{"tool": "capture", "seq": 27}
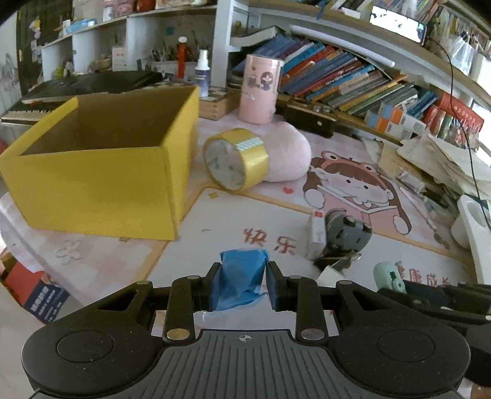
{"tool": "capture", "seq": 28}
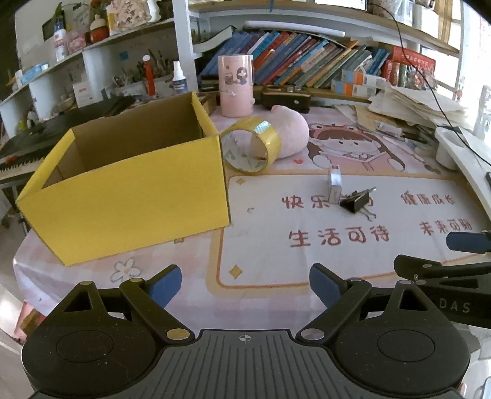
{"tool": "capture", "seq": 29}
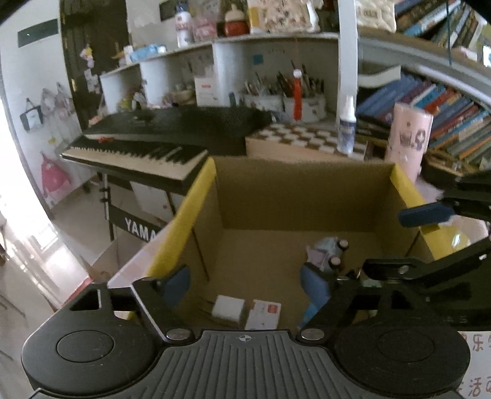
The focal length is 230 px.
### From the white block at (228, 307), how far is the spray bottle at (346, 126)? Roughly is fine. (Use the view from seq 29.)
Approximately 388 mm.

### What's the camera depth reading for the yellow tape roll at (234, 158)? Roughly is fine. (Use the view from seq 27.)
Approximately 292 mm.

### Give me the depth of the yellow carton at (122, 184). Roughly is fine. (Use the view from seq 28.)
Approximately 198 mm.

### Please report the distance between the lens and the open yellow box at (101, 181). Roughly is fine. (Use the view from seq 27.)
Approximately 187 mm.

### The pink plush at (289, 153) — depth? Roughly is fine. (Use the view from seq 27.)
Approximately 318 mm.

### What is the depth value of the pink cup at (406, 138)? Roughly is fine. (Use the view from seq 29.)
Approximately 357 mm.

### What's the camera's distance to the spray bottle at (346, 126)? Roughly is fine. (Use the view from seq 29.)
Approximately 400 mm.

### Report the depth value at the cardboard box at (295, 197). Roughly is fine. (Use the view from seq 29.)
Approximately 298 mm.

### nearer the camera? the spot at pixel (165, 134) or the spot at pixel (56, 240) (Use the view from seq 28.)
The spot at pixel (56, 240).

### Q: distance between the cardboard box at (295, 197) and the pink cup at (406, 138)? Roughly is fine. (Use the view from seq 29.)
Approximately 289 mm.

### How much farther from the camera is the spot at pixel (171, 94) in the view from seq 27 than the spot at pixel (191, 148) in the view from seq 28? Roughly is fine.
125 mm.

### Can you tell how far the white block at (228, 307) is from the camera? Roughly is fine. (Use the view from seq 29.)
Approximately 219 mm.

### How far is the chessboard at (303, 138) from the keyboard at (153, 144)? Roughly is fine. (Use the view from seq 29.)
Approximately 435 mm.

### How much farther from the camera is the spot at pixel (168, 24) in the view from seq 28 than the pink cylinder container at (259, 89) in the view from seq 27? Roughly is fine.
79 mm.

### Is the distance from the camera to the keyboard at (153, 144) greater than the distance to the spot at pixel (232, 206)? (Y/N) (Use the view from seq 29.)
Y.

